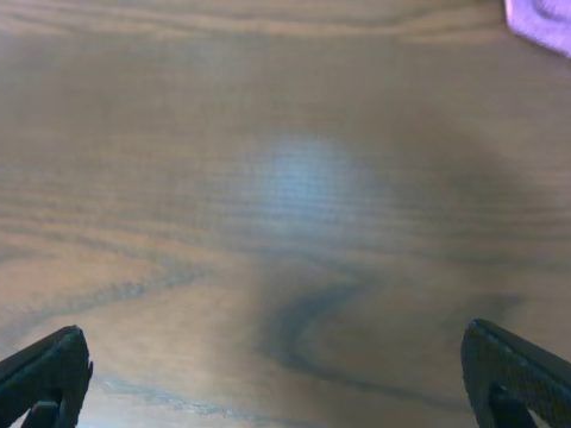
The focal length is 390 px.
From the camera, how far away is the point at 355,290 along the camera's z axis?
19.8cm

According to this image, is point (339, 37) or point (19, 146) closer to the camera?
point (19, 146)

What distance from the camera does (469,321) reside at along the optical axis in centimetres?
19.0

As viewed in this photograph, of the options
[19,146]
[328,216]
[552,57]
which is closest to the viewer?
[328,216]

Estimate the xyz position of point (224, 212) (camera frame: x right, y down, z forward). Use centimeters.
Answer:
(-3.5, -0.1, 21.8)

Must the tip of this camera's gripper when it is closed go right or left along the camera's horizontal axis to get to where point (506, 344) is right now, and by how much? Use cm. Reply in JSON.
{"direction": "right", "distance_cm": 4.9}

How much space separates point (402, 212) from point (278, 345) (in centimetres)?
9.8

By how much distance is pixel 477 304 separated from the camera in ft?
0.635

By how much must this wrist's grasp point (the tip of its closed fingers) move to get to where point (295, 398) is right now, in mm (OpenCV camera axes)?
(9, 50, 81)

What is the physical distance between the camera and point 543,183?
0.731ft

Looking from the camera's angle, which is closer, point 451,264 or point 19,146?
point 451,264

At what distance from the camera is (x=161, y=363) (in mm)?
183

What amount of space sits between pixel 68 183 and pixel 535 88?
0.984 feet

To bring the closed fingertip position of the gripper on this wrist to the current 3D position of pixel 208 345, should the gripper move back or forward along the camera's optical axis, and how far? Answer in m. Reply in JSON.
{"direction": "forward", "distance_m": 0.092}

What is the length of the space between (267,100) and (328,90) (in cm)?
4.1

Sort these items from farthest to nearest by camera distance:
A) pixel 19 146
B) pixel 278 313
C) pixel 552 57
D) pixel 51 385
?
pixel 552 57 → pixel 19 146 → pixel 278 313 → pixel 51 385

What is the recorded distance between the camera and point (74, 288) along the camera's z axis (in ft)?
0.654

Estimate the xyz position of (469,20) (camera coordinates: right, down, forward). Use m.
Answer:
(0.132, -0.139, 0.282)

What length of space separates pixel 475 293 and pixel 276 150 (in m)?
0.133

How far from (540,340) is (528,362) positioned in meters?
0.139

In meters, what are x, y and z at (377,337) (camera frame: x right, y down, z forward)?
(0.044, 0.059, 0.188)

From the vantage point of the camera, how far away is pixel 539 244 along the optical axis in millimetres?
207

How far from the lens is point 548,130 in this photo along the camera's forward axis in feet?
0.783

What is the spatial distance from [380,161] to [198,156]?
110 millimetres

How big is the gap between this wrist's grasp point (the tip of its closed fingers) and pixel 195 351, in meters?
0.104

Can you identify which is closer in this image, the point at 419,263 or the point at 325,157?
the point at 419,263

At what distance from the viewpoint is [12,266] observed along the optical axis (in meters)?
0.205
